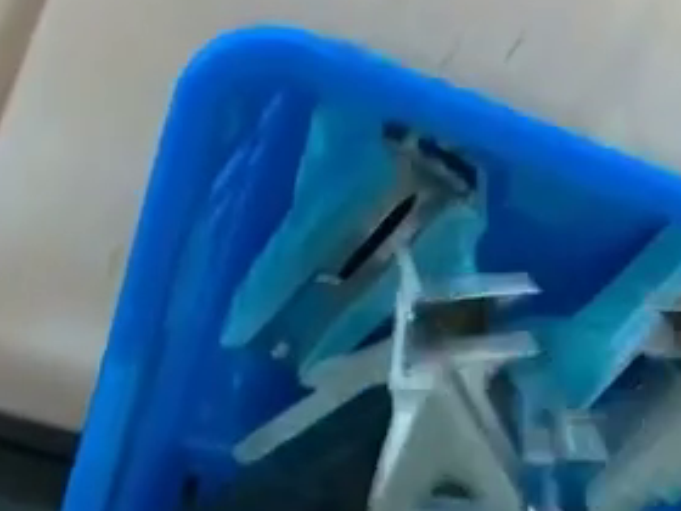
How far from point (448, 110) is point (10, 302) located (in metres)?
0.105

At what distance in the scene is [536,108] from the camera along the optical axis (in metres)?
0.139

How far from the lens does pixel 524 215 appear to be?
0.144 meters

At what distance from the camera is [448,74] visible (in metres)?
0.135

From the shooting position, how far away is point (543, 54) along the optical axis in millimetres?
134

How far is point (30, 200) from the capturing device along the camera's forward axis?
5.66 inches

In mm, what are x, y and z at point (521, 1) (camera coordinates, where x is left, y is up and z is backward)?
(-30, 42, -129)

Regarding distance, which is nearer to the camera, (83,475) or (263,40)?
(263,40)

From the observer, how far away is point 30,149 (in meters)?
0.139

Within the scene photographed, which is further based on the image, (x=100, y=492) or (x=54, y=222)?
(x=54, y=222)

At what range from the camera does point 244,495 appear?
0.073 metres

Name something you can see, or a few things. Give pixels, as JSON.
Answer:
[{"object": "blue basket", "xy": [297, 137]}]

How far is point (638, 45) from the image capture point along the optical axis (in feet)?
0.438

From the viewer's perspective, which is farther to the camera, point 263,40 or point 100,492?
point 100,492

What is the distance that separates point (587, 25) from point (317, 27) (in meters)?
0.046

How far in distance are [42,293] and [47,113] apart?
0.034m

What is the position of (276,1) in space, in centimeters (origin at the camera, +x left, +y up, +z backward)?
(0.9, 4.0, -12.8)
